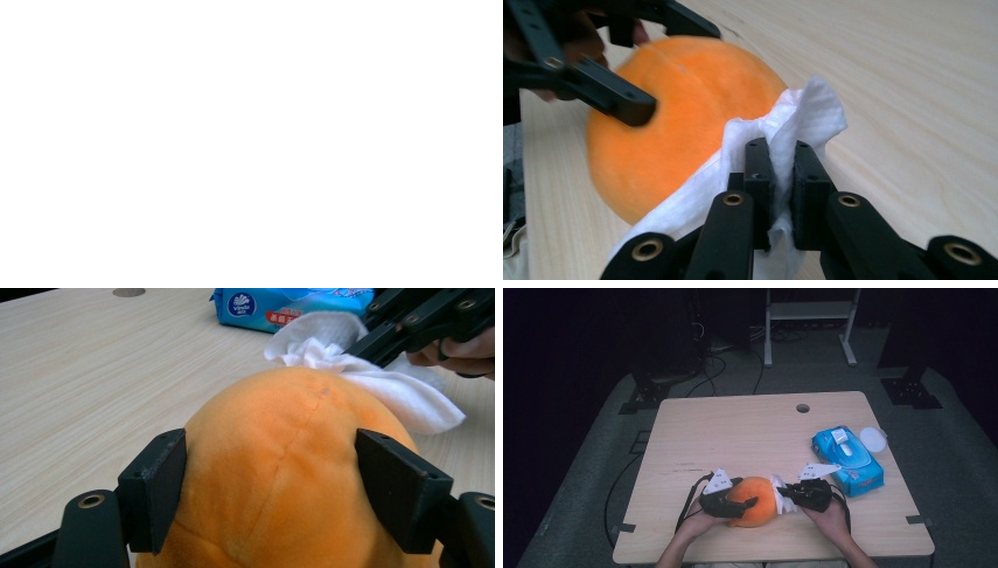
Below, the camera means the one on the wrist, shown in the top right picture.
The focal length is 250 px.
(1) what depth is the crumpled white wipe seen at [777, 150] at
(in cm) Answer in JSON.
Solution: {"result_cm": 8.9}
(2) The crumpled white wipe seen at [777, 150] to the point at [576, 137], how far? (in cm) Answer in JSON.
Solution: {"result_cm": 23.8}
(3) please estimate depth for the point at [523, 105]
(in cm) Answer in JSON.
Solution: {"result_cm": 29.5}
(4) Give the depth of the point at [899, 176] relative to the camera. (in cm) Answer in JSON.
Solution: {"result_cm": 17.3}
(5) The point at [576, 137] is how far from the camera? (in cm) Answer in JSON.
Solution: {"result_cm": 24.6}
(6) Work out how far the point at [517, 78] is from the camera's viewpoint. (in cm) Answer in JSON.
Solution: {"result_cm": 11.3}
(7) How far away does the point at [935, 210] sit from the point where this was shot? (in cm) Answer in JSON.
Solution: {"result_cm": 15.5}
